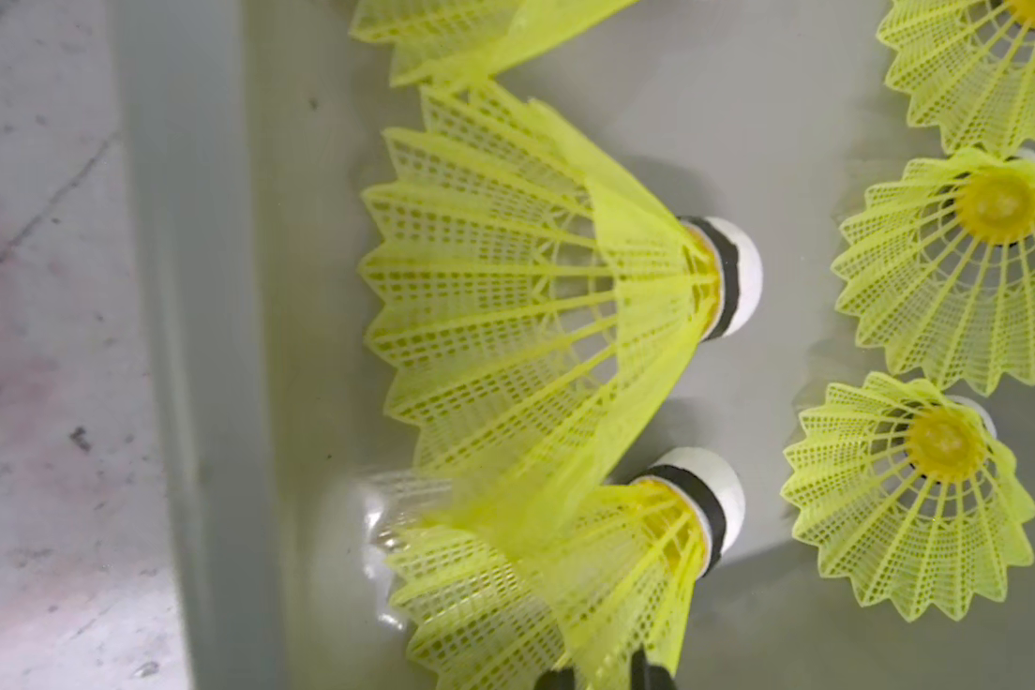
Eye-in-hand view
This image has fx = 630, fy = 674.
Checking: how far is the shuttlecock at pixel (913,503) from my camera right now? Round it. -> 20 cm
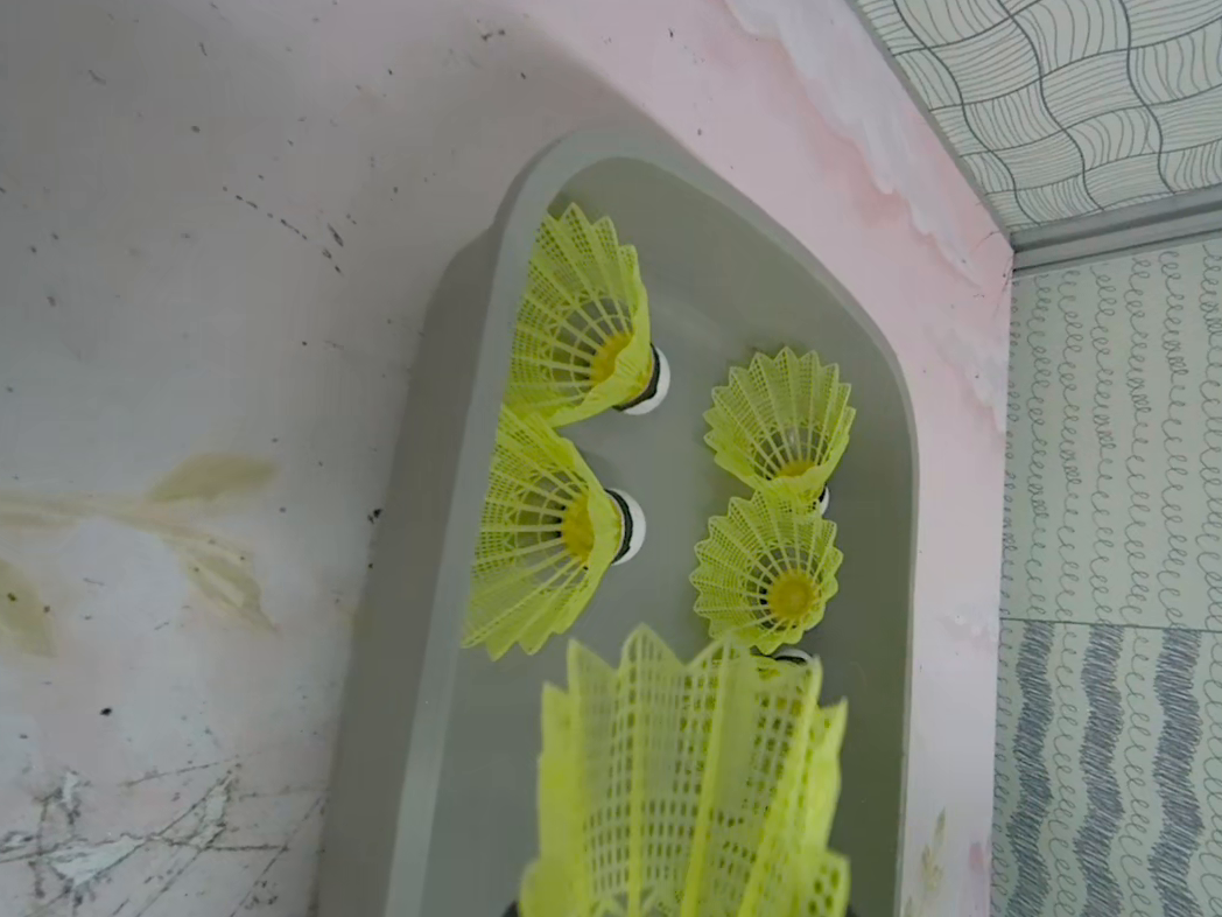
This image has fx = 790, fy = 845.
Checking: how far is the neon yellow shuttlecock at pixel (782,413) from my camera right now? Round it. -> 35 cm
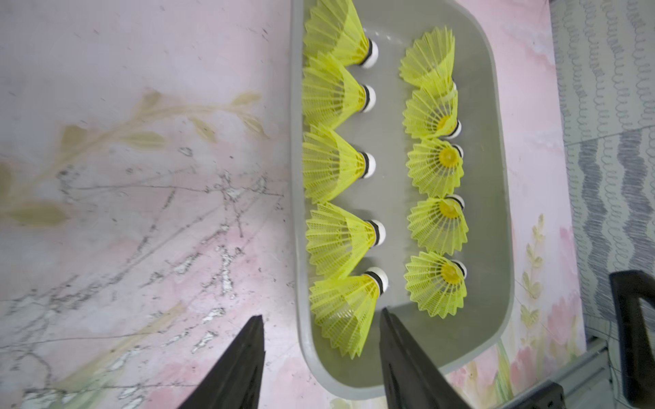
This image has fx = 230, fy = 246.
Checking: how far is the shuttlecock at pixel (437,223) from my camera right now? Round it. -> 27 cm
